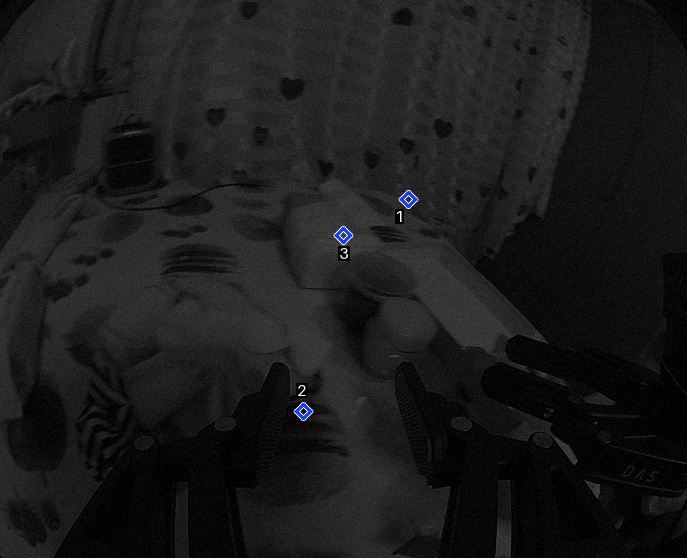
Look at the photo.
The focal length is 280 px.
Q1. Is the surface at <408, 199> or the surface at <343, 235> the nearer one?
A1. the surface at <343, 235>

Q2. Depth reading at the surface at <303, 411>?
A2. 20 centimetres

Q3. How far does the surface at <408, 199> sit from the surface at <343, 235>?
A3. 64 centimetres

